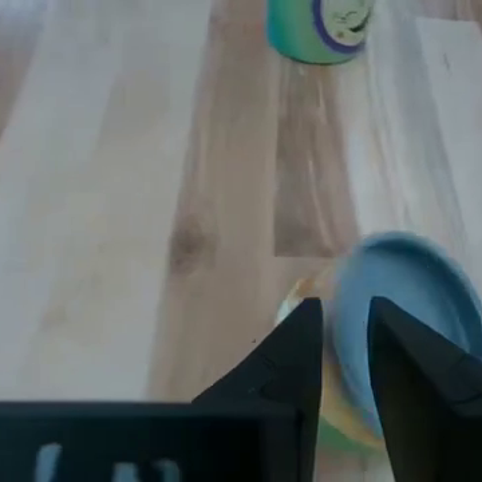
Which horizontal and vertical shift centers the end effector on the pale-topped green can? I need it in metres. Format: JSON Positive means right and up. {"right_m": -0.005, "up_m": 0.083}
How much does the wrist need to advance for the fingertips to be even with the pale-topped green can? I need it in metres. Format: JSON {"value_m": 0.160}
